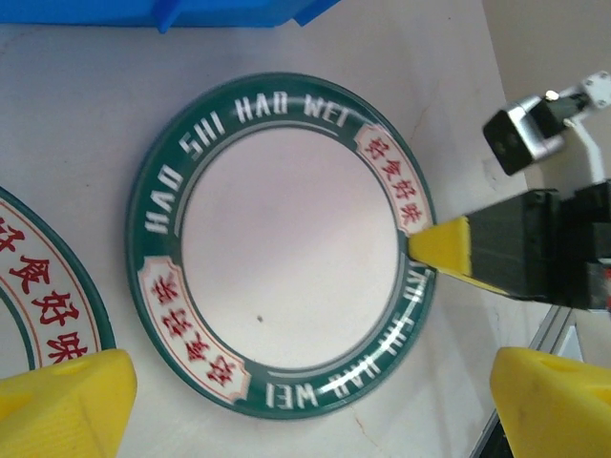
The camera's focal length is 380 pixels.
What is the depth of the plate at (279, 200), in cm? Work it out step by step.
Actual size: about 17.2 cm
Edges: (280, 73), (280, 418)
Size in pixels = 418 - 73 = 345 px
Distance from the camera = focal length * actual size / size in pixels = 380 * 17.2 / 345 = 18.9 cm
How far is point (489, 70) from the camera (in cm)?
47.8
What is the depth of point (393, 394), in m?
0.273
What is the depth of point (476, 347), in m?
0.367
